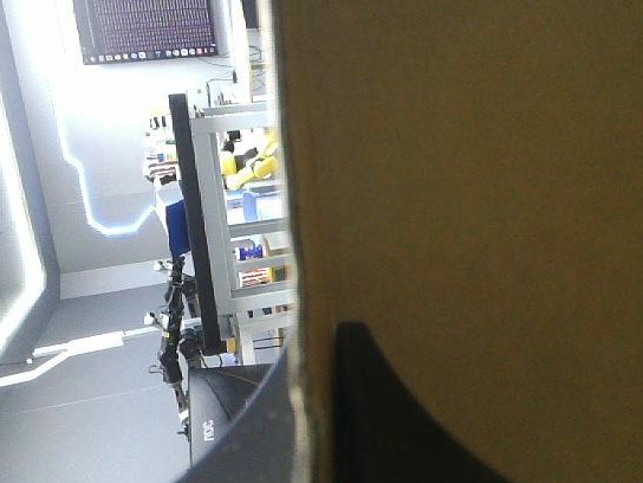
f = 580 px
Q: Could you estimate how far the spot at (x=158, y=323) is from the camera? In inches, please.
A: I'd estimate 81.1 inches.
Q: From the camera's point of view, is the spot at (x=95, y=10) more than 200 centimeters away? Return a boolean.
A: true
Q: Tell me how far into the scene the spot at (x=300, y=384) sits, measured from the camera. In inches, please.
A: Depth: 3.6 inches.
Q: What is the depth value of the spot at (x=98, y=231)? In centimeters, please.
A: That's 542.9 centimeters.
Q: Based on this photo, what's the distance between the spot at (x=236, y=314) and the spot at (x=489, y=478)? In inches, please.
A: Close to 74.9 inches.
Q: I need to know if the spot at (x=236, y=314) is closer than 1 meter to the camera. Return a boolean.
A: false
